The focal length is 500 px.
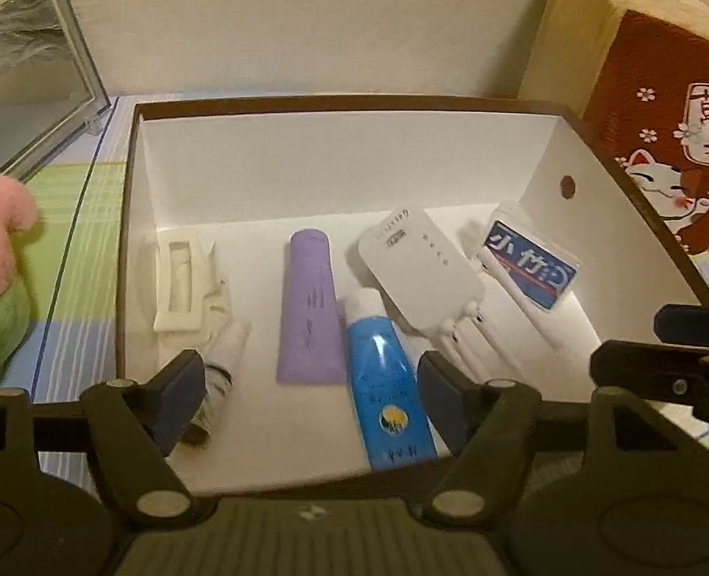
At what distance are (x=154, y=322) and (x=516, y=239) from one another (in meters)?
0.266

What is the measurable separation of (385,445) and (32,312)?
261 millimetres

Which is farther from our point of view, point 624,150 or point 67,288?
point 624,150

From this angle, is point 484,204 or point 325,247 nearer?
point 325,247

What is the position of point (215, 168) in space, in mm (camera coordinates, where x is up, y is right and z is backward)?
(85, -99, -343)

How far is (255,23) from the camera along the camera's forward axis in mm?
461

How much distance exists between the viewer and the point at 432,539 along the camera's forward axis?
5.8cm

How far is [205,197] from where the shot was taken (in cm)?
36.3

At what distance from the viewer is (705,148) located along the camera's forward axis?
37.8 centimetres

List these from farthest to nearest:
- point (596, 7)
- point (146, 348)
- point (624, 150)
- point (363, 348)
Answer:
point (624, 150) → point (596, 7) → point (363, 348) → point (146, 348)

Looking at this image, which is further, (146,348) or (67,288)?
(67,288)

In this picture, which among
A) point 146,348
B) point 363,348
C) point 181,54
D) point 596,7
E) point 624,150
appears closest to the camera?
point 146,348

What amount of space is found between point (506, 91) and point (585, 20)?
0.762ft

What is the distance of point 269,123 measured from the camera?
32.5 centimetres

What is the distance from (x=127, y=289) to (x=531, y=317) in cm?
30.1

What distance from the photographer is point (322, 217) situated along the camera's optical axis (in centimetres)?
41.2

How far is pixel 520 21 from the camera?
20.47 inches

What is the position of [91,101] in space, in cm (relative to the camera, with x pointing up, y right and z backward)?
(18.2, -26.0, -42.6)

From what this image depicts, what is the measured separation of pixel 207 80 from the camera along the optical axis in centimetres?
49.7

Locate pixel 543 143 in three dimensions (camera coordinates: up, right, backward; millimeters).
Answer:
(124, 170, -411)

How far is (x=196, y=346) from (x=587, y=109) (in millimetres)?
359

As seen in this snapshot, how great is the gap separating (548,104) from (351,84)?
0.250 meters

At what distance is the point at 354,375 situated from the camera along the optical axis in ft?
1.046
